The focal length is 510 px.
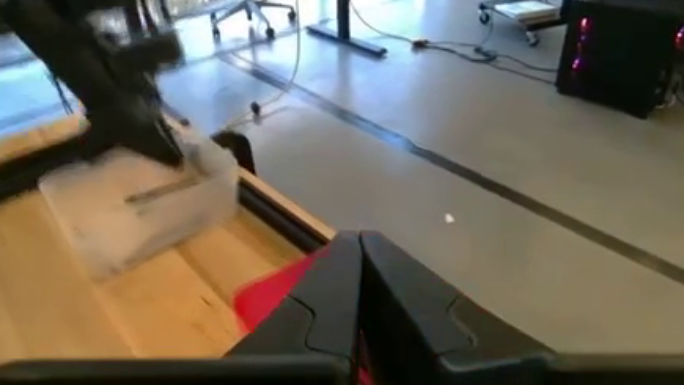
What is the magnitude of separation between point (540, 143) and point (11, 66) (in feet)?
10.60

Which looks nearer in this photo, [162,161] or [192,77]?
[162,161]

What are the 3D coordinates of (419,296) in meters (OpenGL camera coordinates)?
(0.011, -0.015, -0.076)

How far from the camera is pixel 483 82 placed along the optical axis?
2.85 meters

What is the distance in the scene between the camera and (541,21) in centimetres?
326.9

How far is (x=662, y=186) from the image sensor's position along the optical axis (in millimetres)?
2046

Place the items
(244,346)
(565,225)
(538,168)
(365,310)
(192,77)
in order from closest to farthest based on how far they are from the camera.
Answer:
(244,346) < (365,310) < (565,225) < (538,168) < (192,77)

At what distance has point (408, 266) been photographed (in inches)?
3.45

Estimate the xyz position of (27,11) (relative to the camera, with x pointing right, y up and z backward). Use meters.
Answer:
(-0.277, 0.159, -0.423)

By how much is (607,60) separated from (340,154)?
139.4 centimetres

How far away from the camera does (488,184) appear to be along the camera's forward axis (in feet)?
6.83

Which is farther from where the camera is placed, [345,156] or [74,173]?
[345,156]

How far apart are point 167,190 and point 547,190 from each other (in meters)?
1.74

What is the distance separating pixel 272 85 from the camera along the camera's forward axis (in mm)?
2940

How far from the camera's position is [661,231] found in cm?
183.2

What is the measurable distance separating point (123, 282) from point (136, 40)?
23.8 cm

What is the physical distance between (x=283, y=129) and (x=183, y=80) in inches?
37.21

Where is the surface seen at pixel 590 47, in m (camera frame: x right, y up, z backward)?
(1.222, 0.716, -2.533)

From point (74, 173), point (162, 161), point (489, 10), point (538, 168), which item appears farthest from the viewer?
point (489, 10)

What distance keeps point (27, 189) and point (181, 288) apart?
11.61 inches

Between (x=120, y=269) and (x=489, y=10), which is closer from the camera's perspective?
(x=120, y=269)

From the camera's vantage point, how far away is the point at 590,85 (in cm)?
261.6

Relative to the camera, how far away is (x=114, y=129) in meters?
0.45
